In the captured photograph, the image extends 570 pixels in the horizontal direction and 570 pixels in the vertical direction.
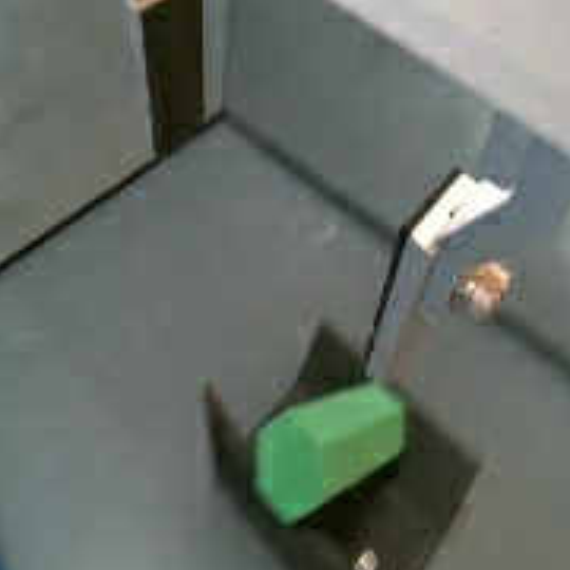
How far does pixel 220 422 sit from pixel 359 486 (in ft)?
0.331

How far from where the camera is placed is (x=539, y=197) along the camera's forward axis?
9.1cm

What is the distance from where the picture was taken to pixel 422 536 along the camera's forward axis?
294 millimetres

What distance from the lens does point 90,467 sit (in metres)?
0.319

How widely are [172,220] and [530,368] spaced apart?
31.1 cm

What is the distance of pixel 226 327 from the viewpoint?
0.391m

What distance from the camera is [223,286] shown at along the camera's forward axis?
41.5cm

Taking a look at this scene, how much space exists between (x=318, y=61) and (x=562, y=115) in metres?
0.453

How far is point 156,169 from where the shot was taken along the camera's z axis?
0.504m

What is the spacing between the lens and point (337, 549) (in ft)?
0.944

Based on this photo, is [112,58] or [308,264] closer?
[308,264]

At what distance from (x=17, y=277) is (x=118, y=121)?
150 millimetres

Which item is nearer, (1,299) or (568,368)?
(568,368)

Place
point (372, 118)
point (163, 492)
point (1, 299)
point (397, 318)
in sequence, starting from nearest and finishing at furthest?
point (397, 318), point (163, 492), point (1, 299), point (372, 118)

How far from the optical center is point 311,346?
0.348 metres

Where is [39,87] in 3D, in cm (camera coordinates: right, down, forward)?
(-22.4, -13.6, 44.2)

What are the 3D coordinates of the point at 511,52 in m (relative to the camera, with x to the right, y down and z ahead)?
(0.029, -0.022, 0.068)

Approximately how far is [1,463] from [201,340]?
0.512 feet

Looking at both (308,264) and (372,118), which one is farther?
(372,118)

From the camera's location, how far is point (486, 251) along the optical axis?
0.099 metres

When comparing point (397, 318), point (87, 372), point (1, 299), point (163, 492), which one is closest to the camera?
point (397, 318)

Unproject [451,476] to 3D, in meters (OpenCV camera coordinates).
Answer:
(0.097, 0.084, 0.294)

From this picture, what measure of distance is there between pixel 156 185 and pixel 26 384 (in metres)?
0.199
